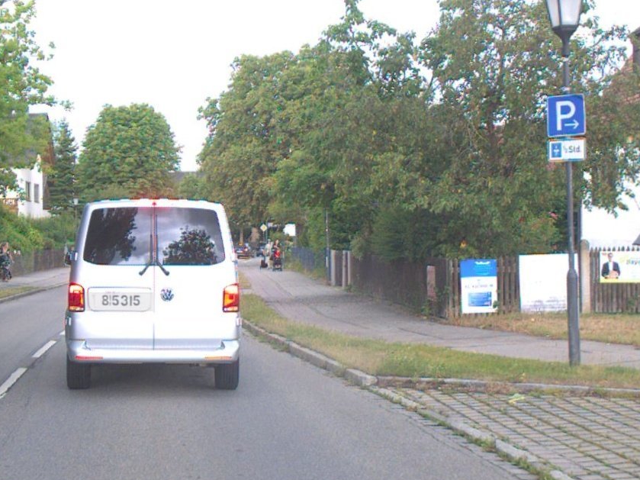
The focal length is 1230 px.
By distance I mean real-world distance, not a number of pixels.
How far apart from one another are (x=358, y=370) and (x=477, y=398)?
2.40 metres

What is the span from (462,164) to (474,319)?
202 inches

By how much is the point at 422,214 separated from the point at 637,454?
14772 mm

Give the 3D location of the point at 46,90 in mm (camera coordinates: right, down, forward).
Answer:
(-9375, -4892, 41679)

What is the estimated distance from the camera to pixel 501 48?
19.5 m

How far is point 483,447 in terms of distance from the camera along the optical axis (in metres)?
9.69

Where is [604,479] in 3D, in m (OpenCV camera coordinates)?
(1.86, 1.51, 8.33)

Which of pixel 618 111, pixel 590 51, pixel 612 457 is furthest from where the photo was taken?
pixel 618 111

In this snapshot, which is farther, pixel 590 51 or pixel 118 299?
pixel 590 51

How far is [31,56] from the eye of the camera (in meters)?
41.3

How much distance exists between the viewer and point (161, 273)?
12166mm

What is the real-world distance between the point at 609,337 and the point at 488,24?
5682 mm

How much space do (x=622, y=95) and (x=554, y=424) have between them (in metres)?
12.3

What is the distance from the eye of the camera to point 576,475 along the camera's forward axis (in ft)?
28.0

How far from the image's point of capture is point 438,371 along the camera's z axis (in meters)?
13.8

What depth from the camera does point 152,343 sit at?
12188 mm

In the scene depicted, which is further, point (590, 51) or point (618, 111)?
point (618, 111)

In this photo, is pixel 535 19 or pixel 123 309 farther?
pixel 535 19

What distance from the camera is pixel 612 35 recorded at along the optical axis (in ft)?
72.3

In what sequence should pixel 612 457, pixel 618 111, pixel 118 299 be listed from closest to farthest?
1. pixel 612 457
2. pixel 118 299
3. pixel 618 111

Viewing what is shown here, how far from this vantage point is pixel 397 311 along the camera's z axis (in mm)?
24774

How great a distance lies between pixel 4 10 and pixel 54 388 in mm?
30891

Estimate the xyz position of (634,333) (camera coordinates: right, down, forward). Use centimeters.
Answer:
(446, 128, 1809)
